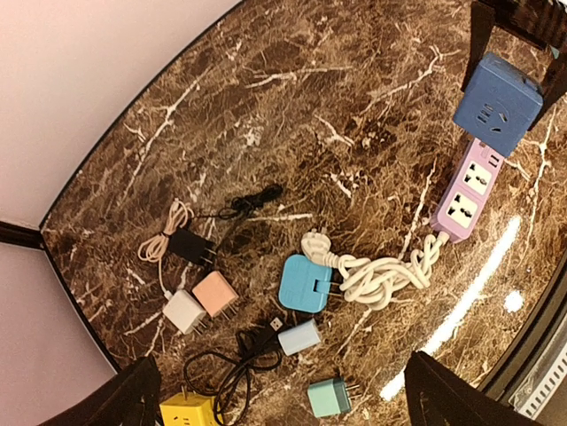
Question: Next target the blue square adapter @ column 500, row 104: what gripper-frame move gets the fingertips there, in centimeters? Just the number. Positive means left and down and forward.
Answer: -16.7, -9.1, +13.3

